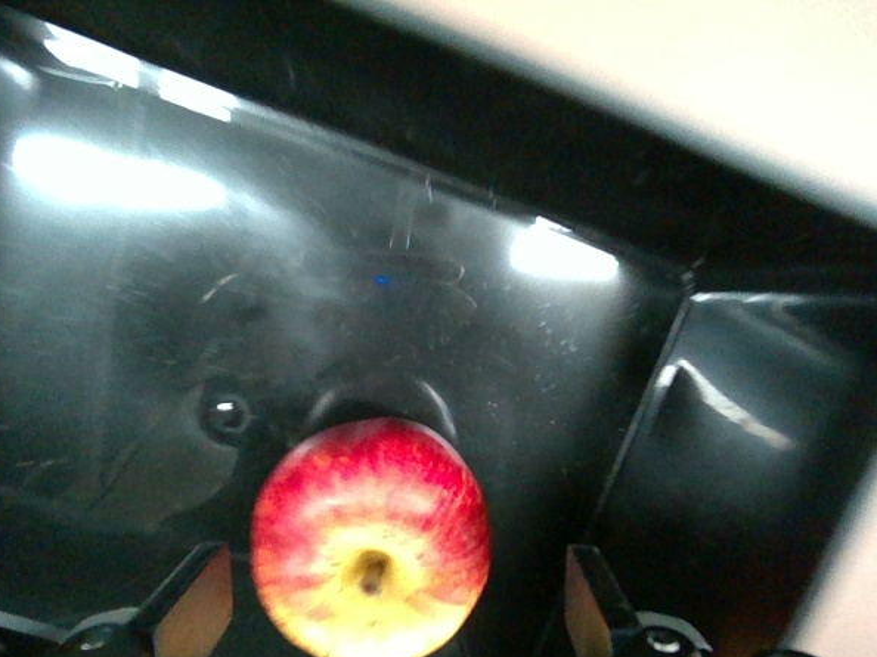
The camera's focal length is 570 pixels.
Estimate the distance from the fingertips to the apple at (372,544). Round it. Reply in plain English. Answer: The gap is 2 centimetres.
